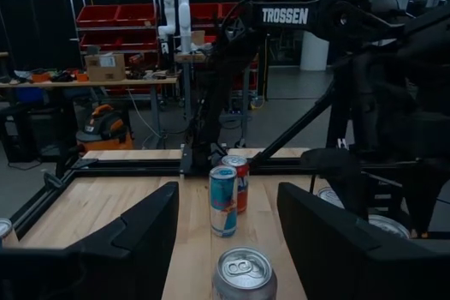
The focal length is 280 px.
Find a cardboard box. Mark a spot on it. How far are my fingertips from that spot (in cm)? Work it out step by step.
Where the fingertips would meet: at (231, 196), depth ≈ 11.0 cm
Cardboard box: at (105, 65), depth ≈ 258.8 cm
Ahead = object depth - fingertip depth = 258.8 - 11.0 = 247.8 cm
Right of the fingertips ≈ -94.4 cm
Down from the fingertips ≈ -79.4 cm
Straight-line distance = √(ahead² + right² + down²) = √(247.8² + (-94.4)² + (-79.4)²) = 276.8 cm
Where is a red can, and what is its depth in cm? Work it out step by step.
Position in the image: (234, 161)
Edge pixels: (232, 155), (246, 199)
Size in the image = √((246 - 232)² + (199 - 155)²) = 46 px
True size ≈ 10.1 cm
Depth = focal length × true size / size in the image = 280 × 10.1 / 46 = 61.5 cm
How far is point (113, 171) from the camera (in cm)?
79.5
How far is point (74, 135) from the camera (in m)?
2.903
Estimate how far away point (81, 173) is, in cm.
79.5
